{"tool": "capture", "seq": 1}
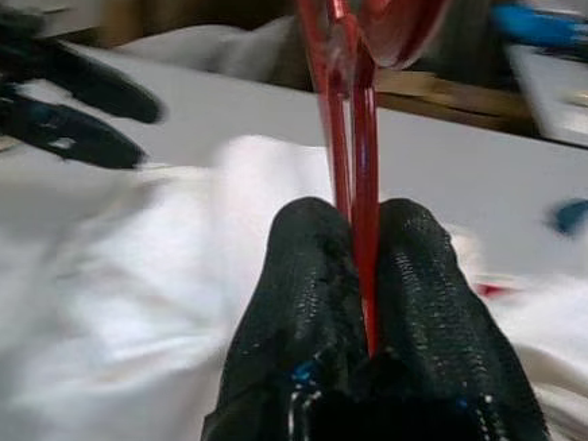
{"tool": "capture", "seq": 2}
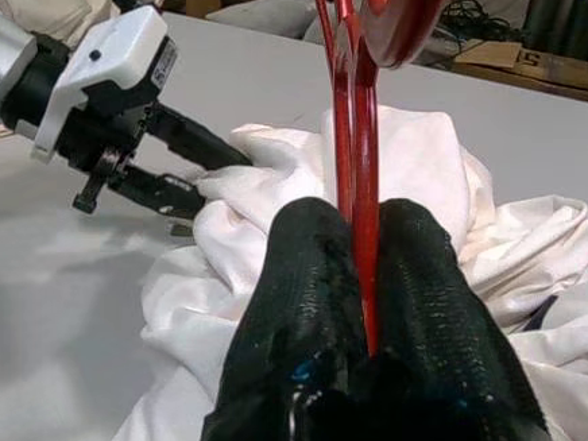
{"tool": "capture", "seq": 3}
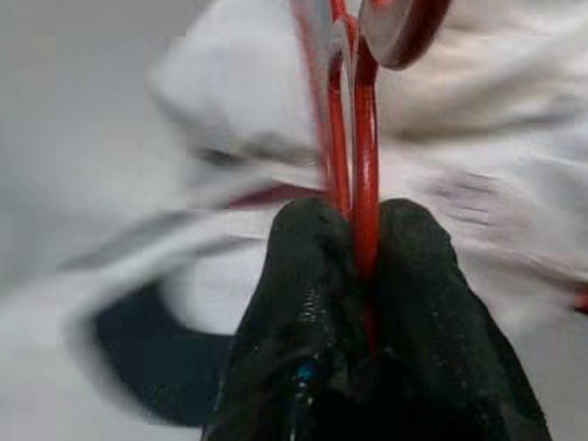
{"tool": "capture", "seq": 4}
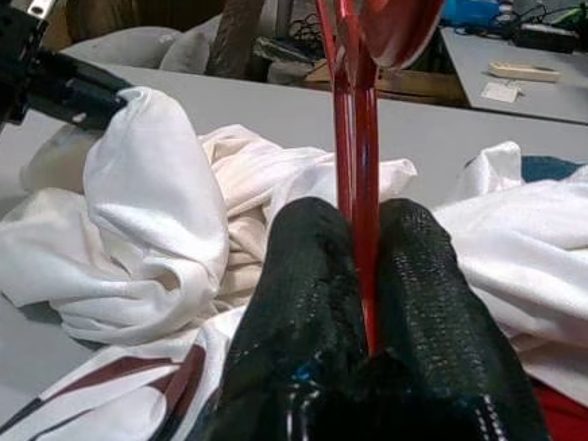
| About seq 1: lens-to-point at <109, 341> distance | 28.4 cm |
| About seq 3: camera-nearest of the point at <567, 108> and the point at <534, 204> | the point at <534, 204> |
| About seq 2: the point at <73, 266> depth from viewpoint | 33.8 cm |
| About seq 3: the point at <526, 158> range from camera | 19.0 cm |
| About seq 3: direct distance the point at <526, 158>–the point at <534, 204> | 2.0 cm |
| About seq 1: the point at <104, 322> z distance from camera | 29.4 cm |
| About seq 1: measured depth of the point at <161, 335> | 28.0 cm |
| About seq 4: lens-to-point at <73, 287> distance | 28.3 cm |
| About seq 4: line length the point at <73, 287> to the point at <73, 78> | 12.1 cm |
